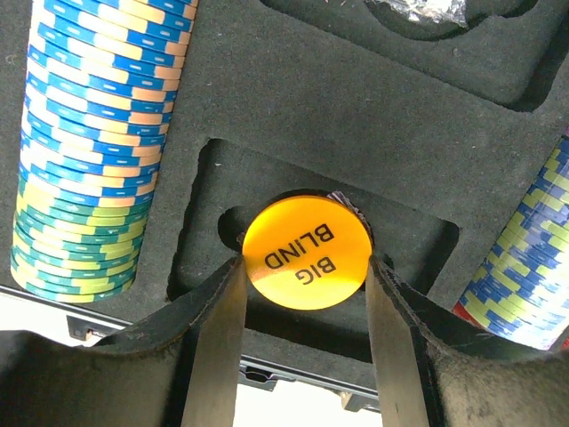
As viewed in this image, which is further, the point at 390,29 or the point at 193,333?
the point at 390,29

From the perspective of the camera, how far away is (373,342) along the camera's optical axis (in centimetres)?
12.4

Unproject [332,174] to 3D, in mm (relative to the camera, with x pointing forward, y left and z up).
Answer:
(124, -15, 12)

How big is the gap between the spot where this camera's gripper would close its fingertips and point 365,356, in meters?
0.041

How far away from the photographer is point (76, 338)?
0.161 meters

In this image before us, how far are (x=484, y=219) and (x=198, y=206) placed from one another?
0.328 feet

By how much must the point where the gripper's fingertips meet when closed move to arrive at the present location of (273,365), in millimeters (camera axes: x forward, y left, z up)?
(9, 13, -34)

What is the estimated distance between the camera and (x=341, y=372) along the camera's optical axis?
0.516 ft

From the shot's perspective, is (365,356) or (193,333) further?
(365,356)

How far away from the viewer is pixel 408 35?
119mm

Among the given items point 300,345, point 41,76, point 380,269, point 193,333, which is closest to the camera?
point 193,333

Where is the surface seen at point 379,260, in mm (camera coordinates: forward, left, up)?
(134, -33, -16)

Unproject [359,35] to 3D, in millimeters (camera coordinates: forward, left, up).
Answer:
(116, -23, 54)

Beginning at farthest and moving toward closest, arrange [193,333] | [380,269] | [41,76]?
[380,269]
[41,76]
[193,333]

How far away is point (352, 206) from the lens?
5.43 inches

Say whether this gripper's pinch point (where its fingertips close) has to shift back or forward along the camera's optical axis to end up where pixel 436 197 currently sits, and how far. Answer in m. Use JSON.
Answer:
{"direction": "back", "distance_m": 0.023}

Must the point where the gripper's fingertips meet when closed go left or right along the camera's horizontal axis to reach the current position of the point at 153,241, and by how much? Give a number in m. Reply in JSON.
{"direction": "left", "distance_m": 0.053}

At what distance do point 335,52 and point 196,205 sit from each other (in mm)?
70

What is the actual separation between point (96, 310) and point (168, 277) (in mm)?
32

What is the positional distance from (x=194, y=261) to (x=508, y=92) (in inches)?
4.94

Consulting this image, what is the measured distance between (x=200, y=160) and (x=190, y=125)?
0.039ft

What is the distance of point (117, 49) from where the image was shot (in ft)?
0.324

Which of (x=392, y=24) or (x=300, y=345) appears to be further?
(x=300, y=345)

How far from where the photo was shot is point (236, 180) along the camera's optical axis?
13.8cm

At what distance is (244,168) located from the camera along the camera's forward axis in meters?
0.136

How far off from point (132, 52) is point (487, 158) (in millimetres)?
108

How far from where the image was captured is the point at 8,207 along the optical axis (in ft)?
0.440
